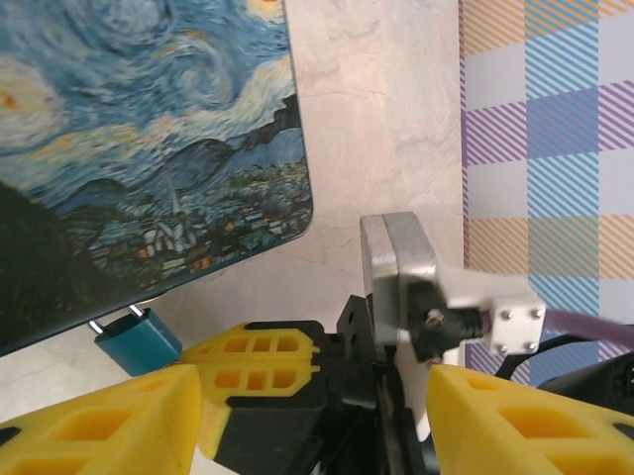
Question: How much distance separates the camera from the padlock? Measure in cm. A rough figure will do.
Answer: 15 cm

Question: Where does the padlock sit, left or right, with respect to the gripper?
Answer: Left

